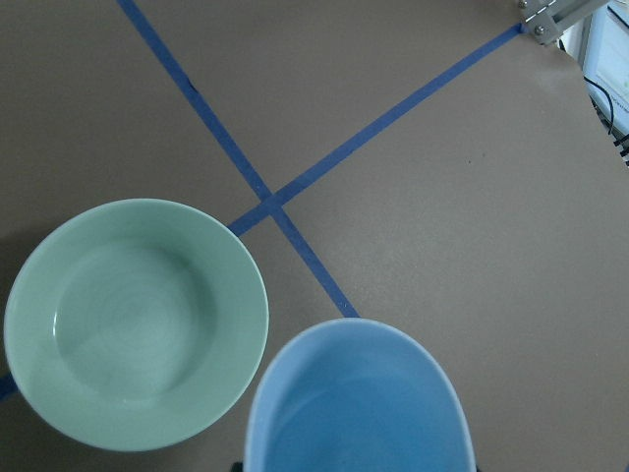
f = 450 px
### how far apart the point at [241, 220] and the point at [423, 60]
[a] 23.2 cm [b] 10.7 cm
[a] 23.2 cm

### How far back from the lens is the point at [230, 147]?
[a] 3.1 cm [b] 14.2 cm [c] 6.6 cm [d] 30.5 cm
[d] 30.5 cm

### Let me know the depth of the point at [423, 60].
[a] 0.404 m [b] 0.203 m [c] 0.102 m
[a] 0.404 m

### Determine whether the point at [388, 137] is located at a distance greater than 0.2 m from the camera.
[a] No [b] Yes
[b] Yes

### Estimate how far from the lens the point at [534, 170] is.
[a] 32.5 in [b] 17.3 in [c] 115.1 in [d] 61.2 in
[b] 17.3 in

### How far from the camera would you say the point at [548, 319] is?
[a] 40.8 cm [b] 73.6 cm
[a] 40.8 cm

